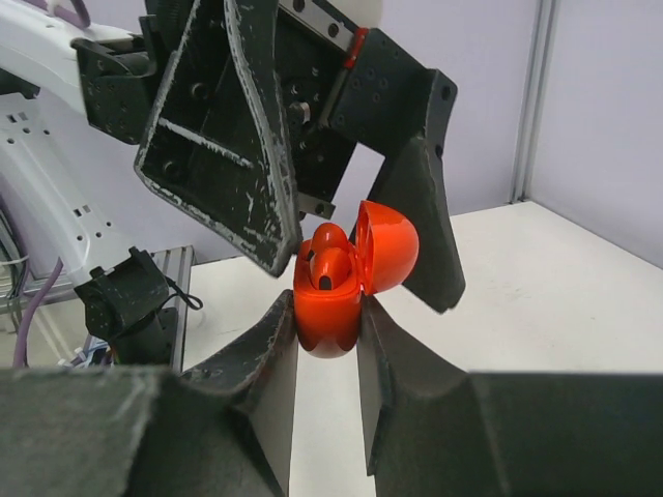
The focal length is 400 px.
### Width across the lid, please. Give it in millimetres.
19 mm

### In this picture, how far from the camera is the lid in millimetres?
113 mm

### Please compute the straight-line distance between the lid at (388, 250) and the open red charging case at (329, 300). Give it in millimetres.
22 mm

